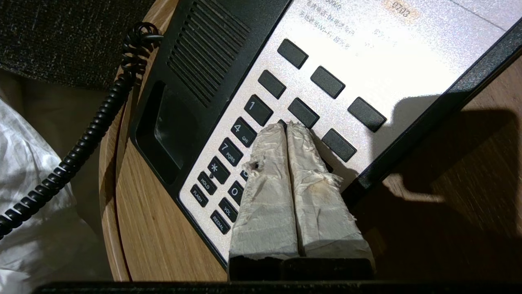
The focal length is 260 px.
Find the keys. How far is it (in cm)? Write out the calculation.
Pixel: (258, 110)
Endpoints: (248, 100), (268, 120)
Size in pixels = √((268 − 248)² + (120 − 100)²) = 28 px
Real size ≈ 1.5 cm
Distance = focal length × real size / size in pixels = 260 × 1.5 / 28 = 13.9 cm
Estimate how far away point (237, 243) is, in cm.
7.1
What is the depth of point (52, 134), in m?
0.396
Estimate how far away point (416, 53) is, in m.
0.098
